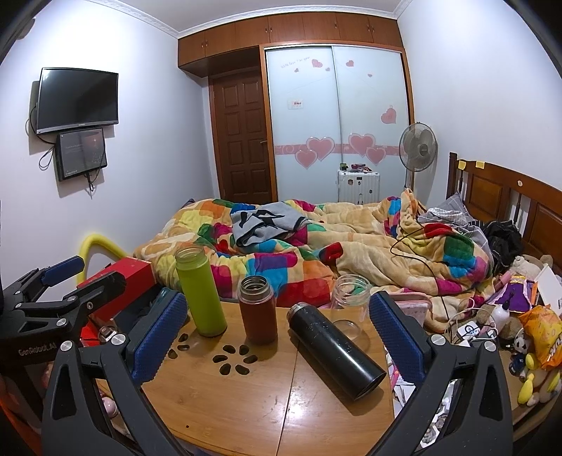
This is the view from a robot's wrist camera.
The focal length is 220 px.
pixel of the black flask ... (x=335, y=350)
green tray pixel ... No green tray in view
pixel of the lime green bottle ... (x=201, y=292)
